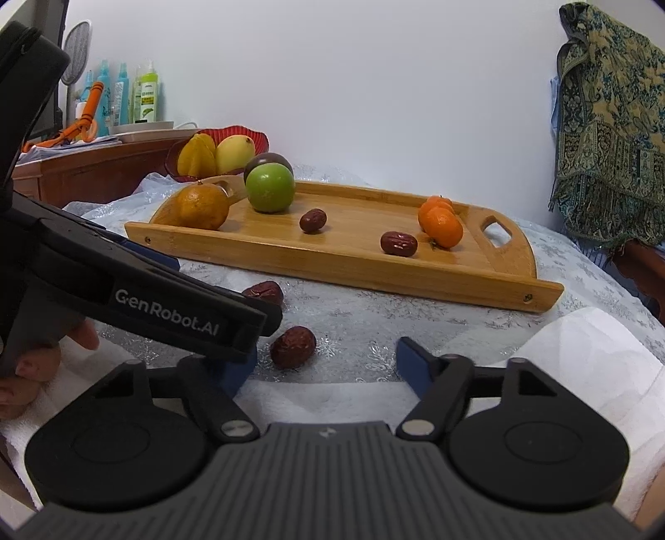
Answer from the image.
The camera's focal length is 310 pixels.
Prompt: In standard pixel coordinates, does the green apple at (271, 184) have a larger x-coordinate than the small orange at (442, 224)?
Response: No

Prompt: If I tell a helper to swap the green apple at (271, 184) with the small orange at (442, 224), in which direction would they carry the small orange at (442, 224) across the image, left or right?
Response: Left

